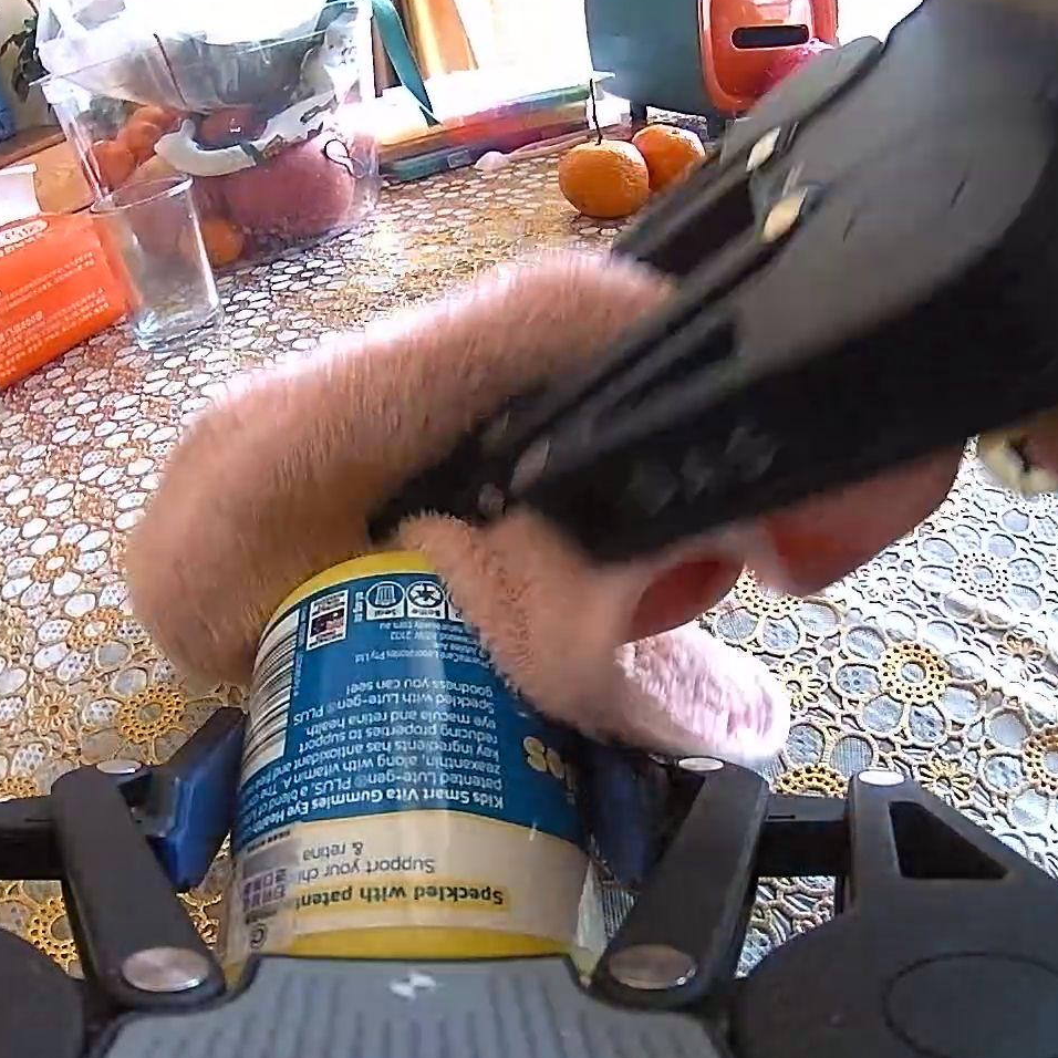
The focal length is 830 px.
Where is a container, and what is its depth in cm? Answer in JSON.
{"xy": [408, 801], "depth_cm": 10.4}
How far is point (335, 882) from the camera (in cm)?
9.9
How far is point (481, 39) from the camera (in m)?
1.429
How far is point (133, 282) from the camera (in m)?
0.390
